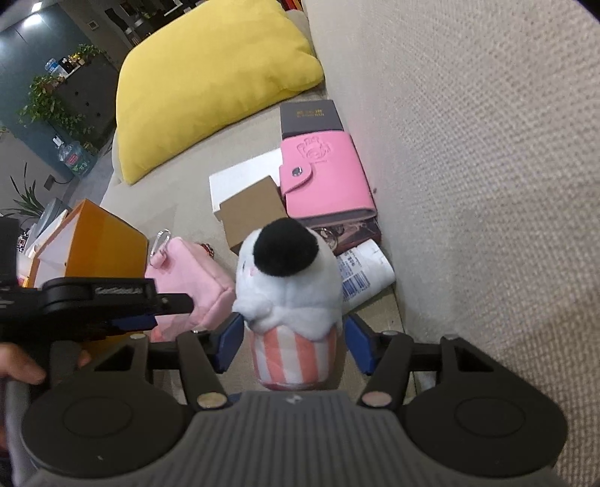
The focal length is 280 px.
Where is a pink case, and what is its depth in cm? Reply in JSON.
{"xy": [326, 190], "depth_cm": 23.2}
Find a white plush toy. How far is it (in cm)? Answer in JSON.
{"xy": [296, 349], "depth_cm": 12.1}
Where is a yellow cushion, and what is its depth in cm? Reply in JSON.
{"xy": [228, 60], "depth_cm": 35.1}
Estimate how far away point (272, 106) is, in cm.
39.6
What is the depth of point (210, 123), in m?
0.400
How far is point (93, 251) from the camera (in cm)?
25.9
